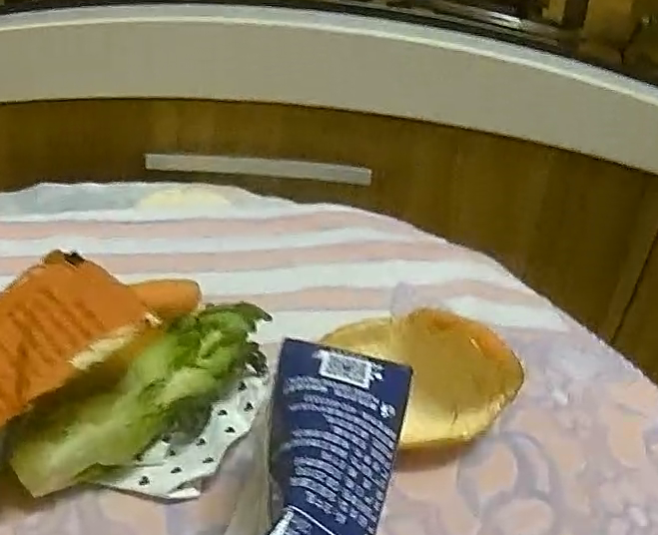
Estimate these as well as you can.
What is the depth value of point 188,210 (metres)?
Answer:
0.34
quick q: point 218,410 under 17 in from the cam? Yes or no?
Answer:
Yes.
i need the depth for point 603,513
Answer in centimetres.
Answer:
20
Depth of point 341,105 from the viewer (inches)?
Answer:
14
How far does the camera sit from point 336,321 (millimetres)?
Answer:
270
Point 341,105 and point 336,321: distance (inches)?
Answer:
6
